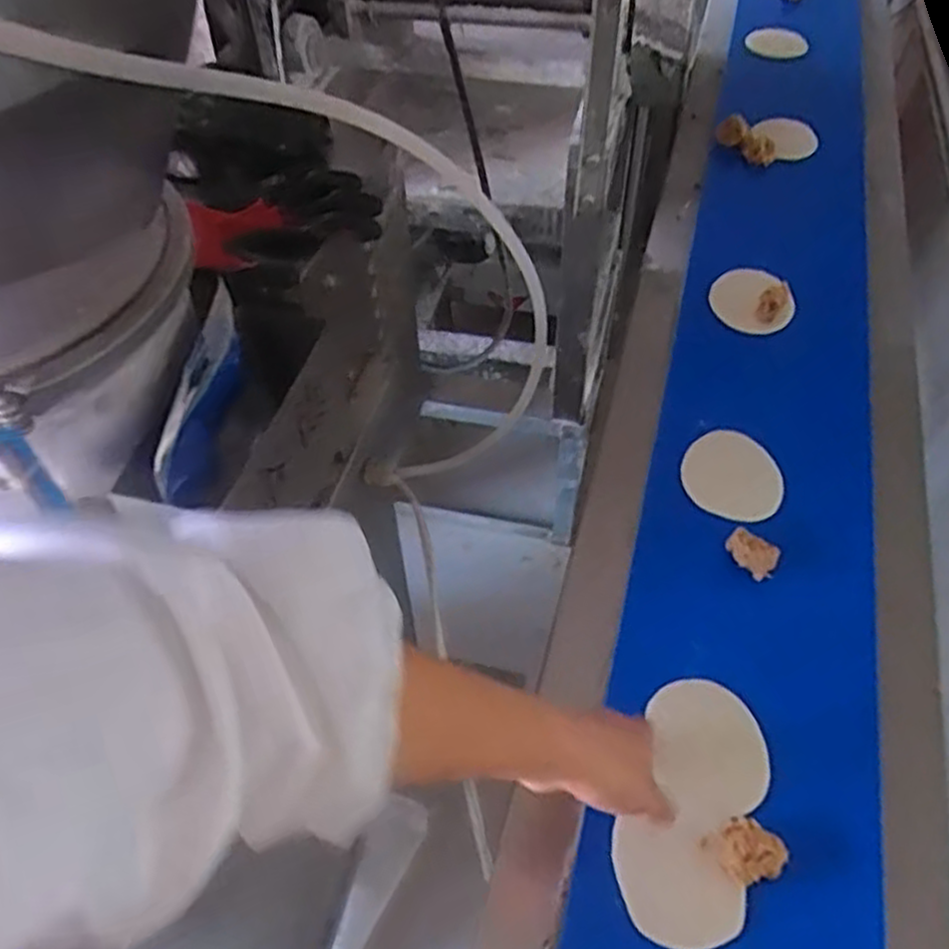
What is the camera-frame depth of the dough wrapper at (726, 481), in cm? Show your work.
Edge pixels: (679, 476), (783, 476)
Real size parallel to the image plane ≈ 9.5 cm
Apparent size = 783 − 679 = 104 px
Focal length ≈ 790 px
Depth = focal length × real size / apparent size = 790 × 9.5 / 104 = 72.2 cm
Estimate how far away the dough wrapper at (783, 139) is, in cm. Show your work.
Edge pixels: (753, 131), (815, 131)
Real size parallel to the image plane ≈ 8.0 cm
Apparent size = 815 − 753 = 62 px
Depth = focal length × real size / apparent size = 790 × 8.0 / 62 = 101.9 cm
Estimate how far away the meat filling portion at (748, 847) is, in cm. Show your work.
Edge pixels: (718, 831), (780, 875)
Real size parallel to the image plane ≈ 5.0 cm
Apparent size = √((780 − 718)² + (875 − 831)²) = 76 px
Depth = focal length × real size / apparent size = 790 × 5.0 / 76 = 52.0 cm
